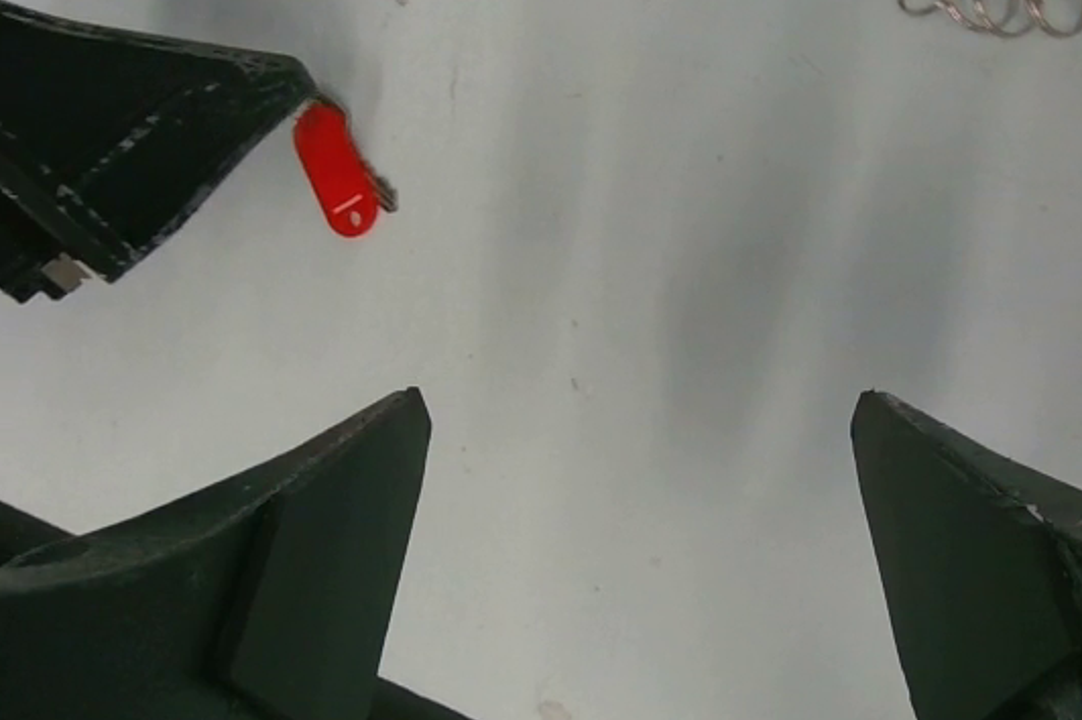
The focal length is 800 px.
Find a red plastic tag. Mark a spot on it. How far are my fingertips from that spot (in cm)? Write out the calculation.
Where the fingertips would meet: pixel (639, 406), depth ≈ 14.9 cm
Red plastic tag: pixel (322, 137), depth ≈ 28.1 cm
Ahead = object depth - fingertip depth = 28.1 - 14.9 = 13.2 cm
Right of the fingertips ≈ -11.4 cm
Down from the fingertips ≈ -8.0 cm
Total distance = √(ahead² + right² + down²) = √(13.2² + (-11.4)² + (-8.0)²) = 19.2 cm
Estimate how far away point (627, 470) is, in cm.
26.6
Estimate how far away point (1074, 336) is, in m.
0.221
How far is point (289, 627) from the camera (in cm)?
9.2
